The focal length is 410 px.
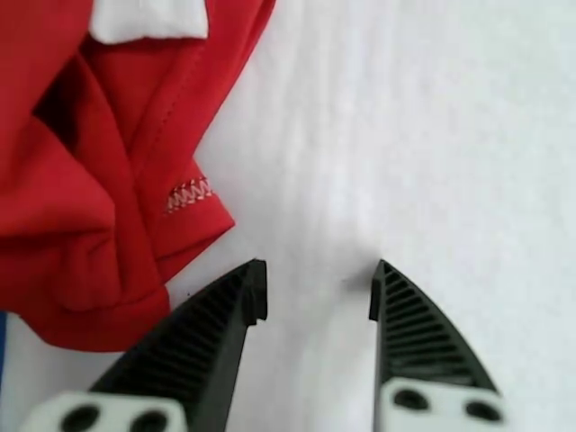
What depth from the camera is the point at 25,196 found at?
0.084 meters

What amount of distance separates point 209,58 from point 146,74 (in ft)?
0.059

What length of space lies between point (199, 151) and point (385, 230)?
63 millimetres

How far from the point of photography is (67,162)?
0.316 ft

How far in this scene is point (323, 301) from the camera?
0.128 metres

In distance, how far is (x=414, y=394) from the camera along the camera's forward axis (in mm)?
72

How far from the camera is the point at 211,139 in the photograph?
128 millimetres

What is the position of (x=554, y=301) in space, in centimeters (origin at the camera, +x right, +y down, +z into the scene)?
(7.5, 2.4, 11.5)

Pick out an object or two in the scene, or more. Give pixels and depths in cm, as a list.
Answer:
- red shirt (81, 179): 9.9 cm

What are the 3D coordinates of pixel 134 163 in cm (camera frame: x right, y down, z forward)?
(-4.3, -1.5, 11.5)

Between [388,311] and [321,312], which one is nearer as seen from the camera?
[388,311]

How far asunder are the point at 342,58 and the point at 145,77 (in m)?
0.056

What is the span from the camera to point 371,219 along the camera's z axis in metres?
0.122

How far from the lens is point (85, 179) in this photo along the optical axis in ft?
0.329

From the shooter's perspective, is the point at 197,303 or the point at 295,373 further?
the point at 295,373

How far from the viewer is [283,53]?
0.120 metres

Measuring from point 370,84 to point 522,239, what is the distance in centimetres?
6.1
